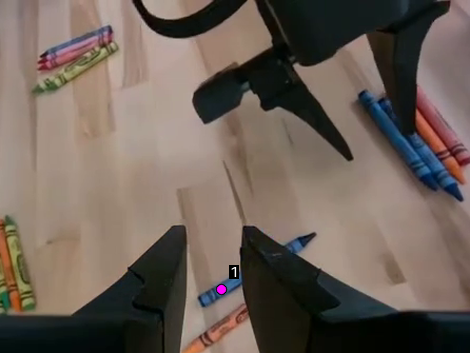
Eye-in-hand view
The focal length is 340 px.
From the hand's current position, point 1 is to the right.
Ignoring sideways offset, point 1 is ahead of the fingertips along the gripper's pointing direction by 10 centimetres.
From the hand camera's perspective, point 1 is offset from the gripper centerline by 9 centimetres down.
